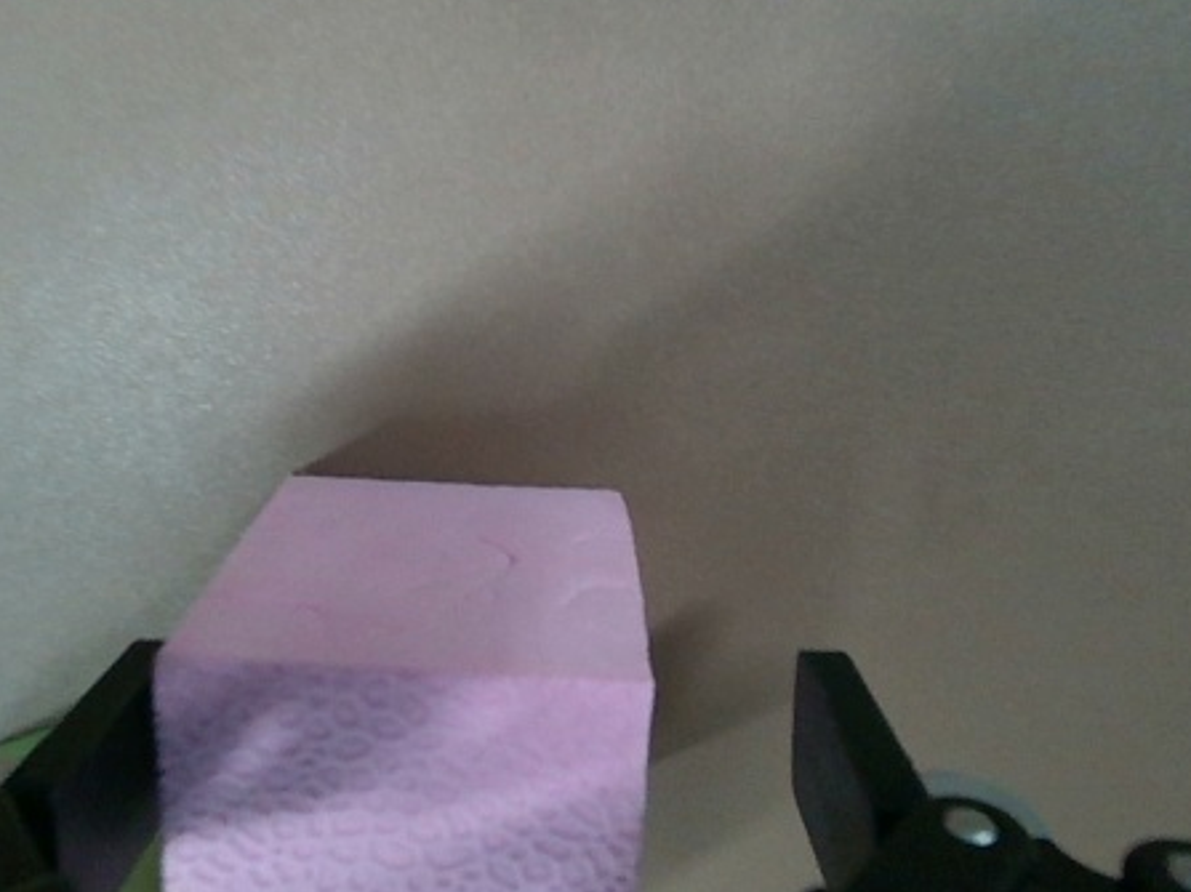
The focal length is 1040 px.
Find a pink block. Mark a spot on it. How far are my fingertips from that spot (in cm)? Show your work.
Where the fingertips would meet: at (492, 702), depth ≈ 16.4 cm
Pink block: at (403, 693), depth ≈ 12.3 cm
Ahead = object depth - fingertip depth = 12.3 - 16.4 = -4.1 cm
Right of the fingertips ≈ -0.8 cm
Down from the fingertips ≈ -1.7 cm
Straight-line distance = √(ahead² + right² + down²) = √((-4.1)² + (-0.8)² + (-1.7)²) = 4.5 cm
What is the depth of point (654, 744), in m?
0.20
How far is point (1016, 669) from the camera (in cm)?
18.9
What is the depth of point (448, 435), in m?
0.18
